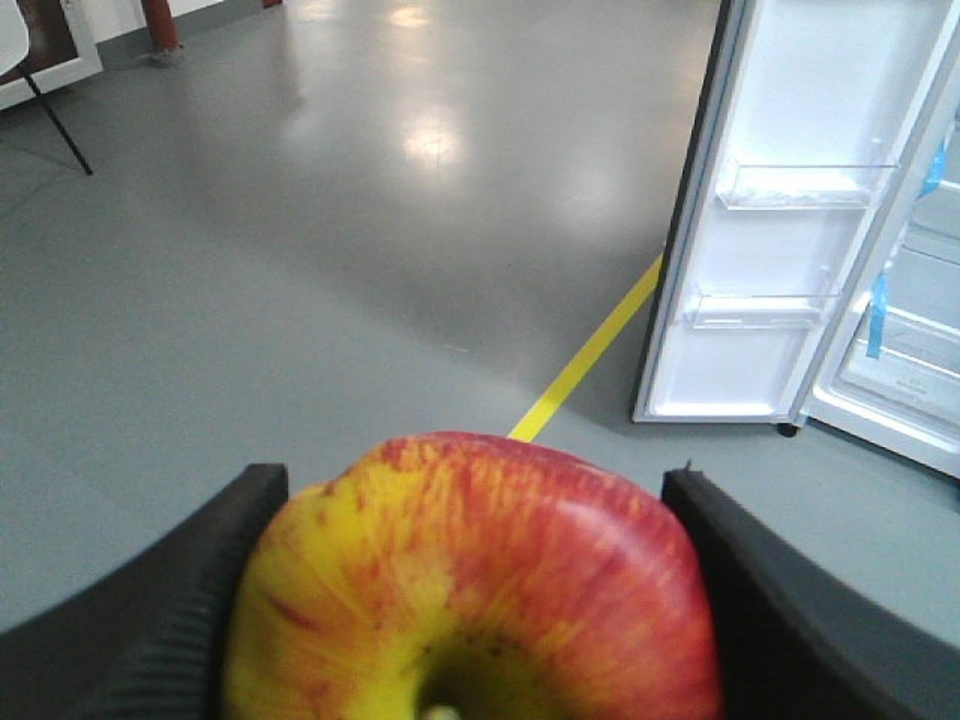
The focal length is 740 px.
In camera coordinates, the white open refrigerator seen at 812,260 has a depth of 54.4 in.
